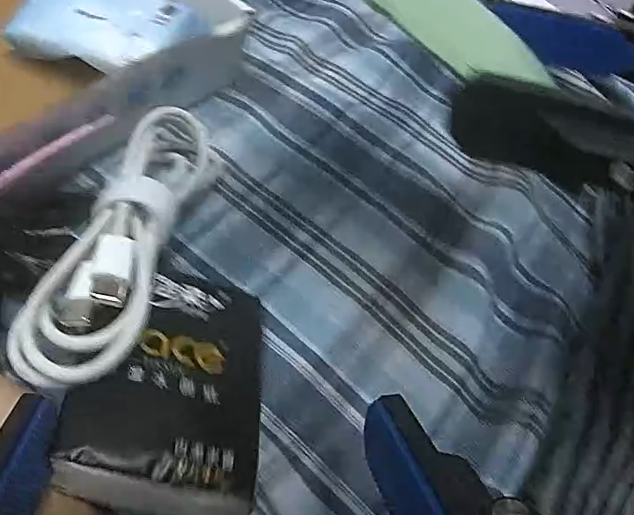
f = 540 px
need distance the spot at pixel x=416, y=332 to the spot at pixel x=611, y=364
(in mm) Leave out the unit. 80
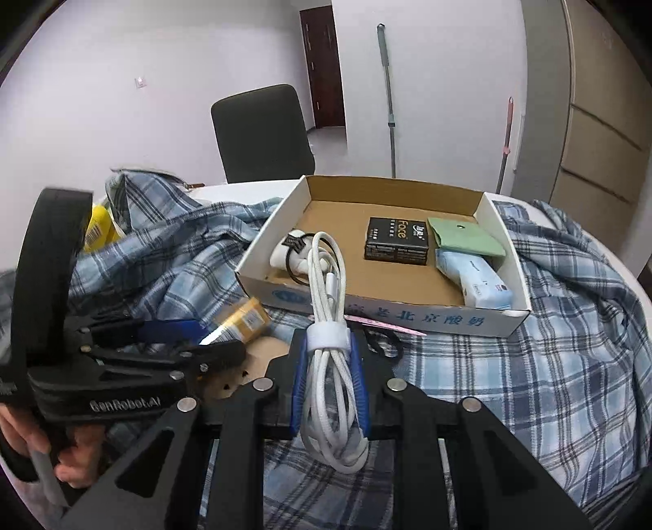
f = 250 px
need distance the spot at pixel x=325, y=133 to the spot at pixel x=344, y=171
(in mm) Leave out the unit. 1642
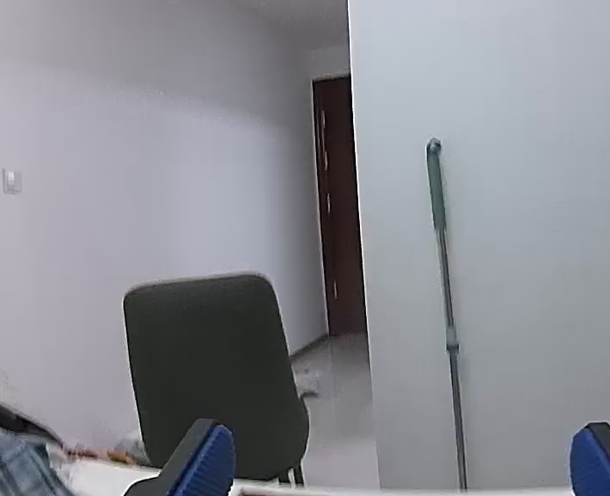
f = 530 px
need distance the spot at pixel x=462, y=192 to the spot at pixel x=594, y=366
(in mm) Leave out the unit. 594
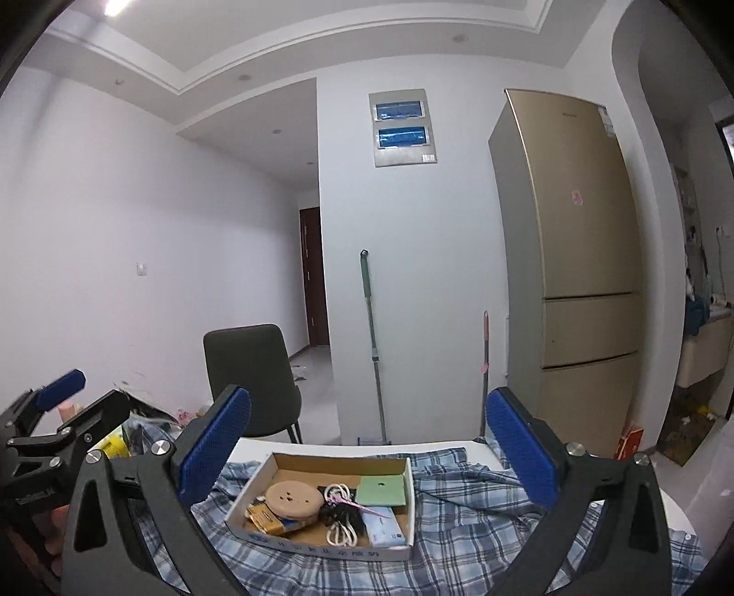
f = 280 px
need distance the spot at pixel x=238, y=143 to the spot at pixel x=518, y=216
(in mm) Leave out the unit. 2496
